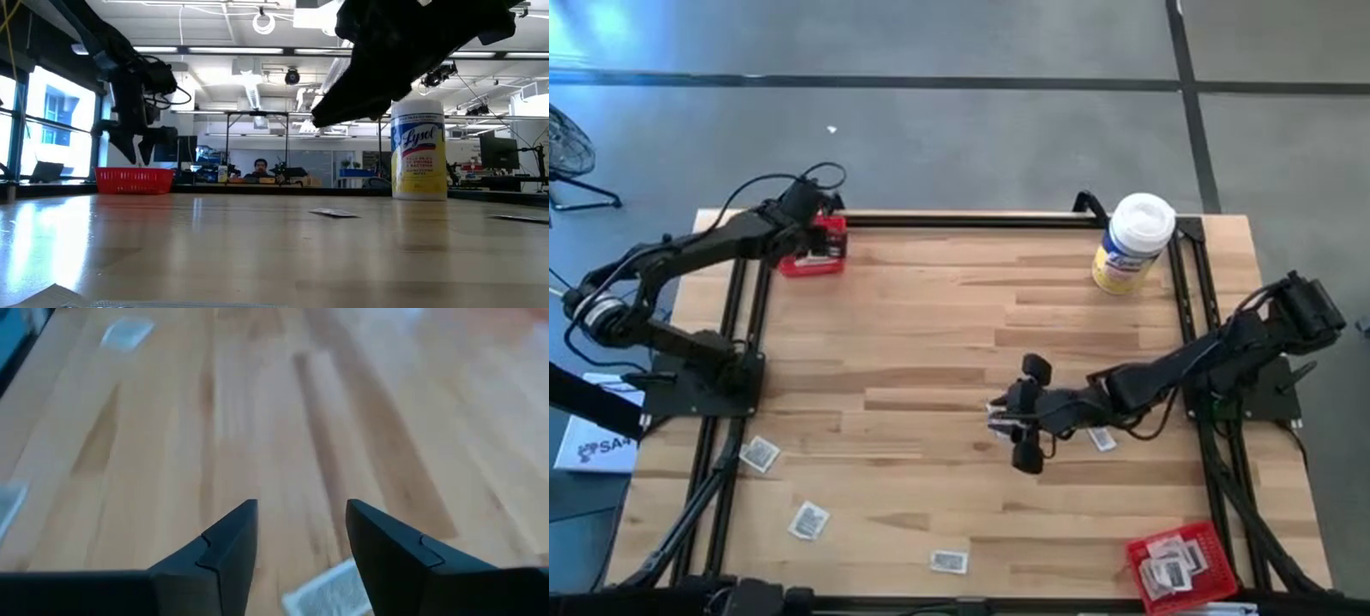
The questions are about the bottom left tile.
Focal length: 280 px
The estimated depth of the loose packet near (330,594) from the camera is 177mm.
Seen from the wrist camera, the loose packet near (330,594) is offset from the fingertips by 22mm to the right.
To line up on the loose packet near (330,594), the camera view shows the gripper should go down.
